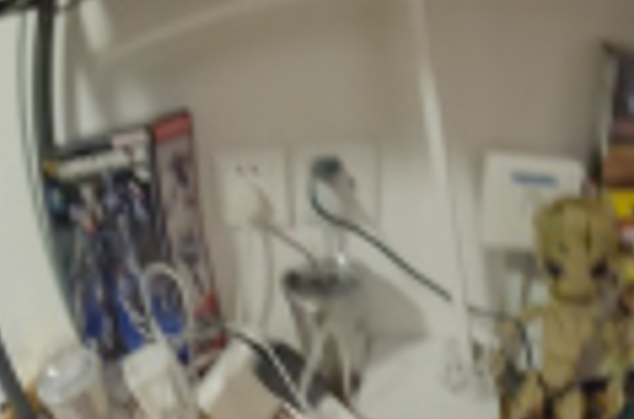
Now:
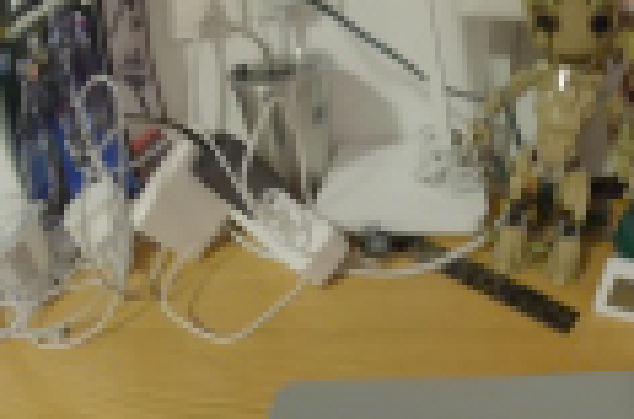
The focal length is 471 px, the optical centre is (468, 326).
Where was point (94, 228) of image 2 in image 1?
[156, 393]
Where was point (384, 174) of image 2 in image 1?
[413, 375]
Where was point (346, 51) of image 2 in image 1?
[382, 259]
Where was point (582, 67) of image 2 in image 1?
[583, 304]
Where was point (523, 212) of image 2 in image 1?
out of view
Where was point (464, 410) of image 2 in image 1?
out of view
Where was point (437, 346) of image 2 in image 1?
out of view
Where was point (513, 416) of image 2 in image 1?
out of view
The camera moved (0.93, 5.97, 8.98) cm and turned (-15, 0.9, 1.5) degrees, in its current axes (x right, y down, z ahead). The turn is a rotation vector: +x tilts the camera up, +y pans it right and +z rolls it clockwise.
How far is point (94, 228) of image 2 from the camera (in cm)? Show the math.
Same point in image 1: (156, 393)
Lens distortion: too large to triangulate
Depth ≈ 31.5 cm
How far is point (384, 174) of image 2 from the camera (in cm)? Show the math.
Same point in image 1: (413, 375)
Lens distortion: too large to triangulate
Depth ≈ 40.2 cm
